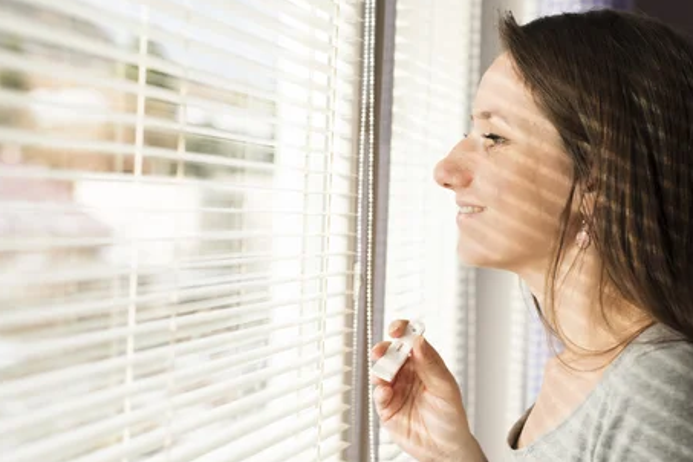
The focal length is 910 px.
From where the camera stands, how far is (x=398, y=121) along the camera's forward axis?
142cm

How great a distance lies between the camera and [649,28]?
1.06 m

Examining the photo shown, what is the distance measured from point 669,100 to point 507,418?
109 cm

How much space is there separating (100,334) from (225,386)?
8.7 inches

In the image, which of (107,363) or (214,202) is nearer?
(107,363)

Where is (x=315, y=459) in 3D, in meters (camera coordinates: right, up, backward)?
(-0.04, -0.29, -1.14)

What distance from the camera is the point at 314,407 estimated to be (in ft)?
3.89

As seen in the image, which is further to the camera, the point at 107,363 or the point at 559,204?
the point at 559,204

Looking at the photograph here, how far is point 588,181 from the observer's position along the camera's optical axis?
1.05 meters

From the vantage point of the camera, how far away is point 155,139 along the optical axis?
101 cm

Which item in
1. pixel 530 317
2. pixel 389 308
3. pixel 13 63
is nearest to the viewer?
pixel 13 63

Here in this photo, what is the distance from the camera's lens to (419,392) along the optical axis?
123cm

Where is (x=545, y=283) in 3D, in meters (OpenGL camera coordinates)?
(0.25, -0.07, -1.15)

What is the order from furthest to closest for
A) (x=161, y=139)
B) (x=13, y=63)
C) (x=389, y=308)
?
1. (x=389, y=308)
2. (x=161, y=139)
3. (x=13, y=63)

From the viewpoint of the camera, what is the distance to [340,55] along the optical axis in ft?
3.96

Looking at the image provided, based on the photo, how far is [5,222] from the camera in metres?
1.16

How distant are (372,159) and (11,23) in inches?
24.4

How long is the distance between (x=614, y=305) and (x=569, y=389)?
119mm

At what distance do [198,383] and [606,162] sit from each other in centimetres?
51

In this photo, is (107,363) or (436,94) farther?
(436,94)

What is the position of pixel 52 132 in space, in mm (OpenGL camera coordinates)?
(-242, 81, -765)

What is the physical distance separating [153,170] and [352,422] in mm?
489

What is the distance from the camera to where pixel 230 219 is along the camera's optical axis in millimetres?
1317
